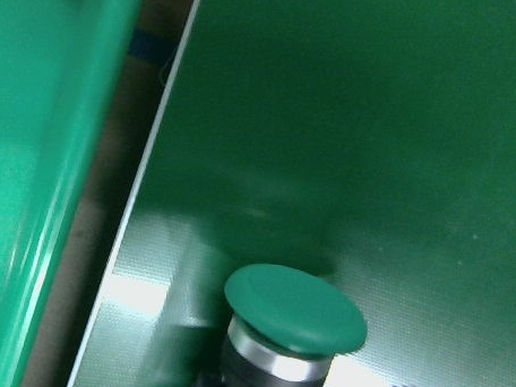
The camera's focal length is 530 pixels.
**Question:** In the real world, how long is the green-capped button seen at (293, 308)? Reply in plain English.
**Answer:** About 1.6 inches, I think.

